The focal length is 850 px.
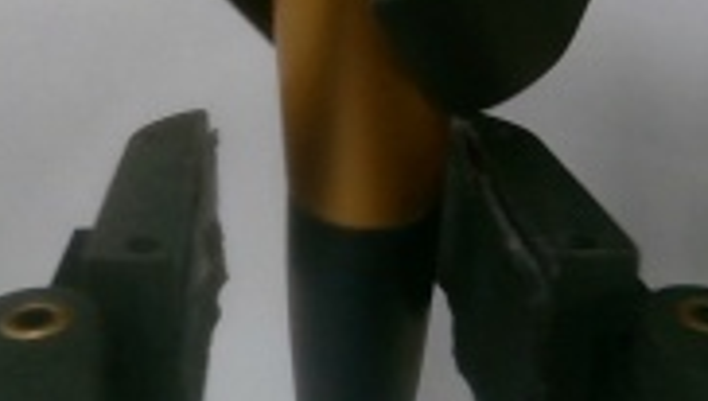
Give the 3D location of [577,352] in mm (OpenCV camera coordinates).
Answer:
(20, 13, 80)

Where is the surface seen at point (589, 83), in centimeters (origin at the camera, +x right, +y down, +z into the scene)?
(9.2, -4.7, 34.7)

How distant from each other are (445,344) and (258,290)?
0.052 meters

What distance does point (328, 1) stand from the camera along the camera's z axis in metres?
0.077

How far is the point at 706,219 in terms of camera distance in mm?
303

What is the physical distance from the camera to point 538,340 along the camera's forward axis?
3.13 inches

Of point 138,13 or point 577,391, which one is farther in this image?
point 138,13

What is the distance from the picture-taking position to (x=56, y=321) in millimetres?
71

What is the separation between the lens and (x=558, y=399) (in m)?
0.082

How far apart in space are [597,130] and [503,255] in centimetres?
25.4

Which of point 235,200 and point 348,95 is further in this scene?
point 235,200

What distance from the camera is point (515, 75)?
0.248ft

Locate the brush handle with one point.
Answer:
(355, 247)

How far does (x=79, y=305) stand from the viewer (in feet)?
0.238

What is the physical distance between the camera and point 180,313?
7.7 centimetres

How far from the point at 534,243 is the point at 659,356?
0.014 metres

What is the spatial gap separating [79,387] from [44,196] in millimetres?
187

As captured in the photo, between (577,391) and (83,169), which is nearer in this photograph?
(577,391)
